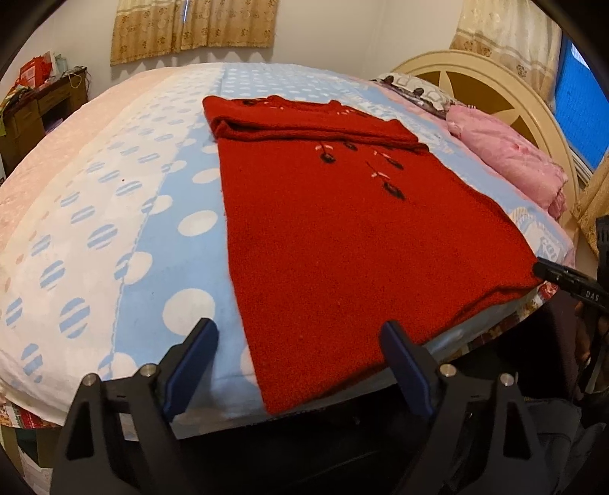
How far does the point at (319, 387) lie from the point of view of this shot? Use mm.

93

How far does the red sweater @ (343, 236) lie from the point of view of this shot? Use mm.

161

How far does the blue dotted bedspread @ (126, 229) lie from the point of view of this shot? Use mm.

151

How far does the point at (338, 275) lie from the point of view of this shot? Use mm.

137

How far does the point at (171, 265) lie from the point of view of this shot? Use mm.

135

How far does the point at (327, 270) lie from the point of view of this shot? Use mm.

139

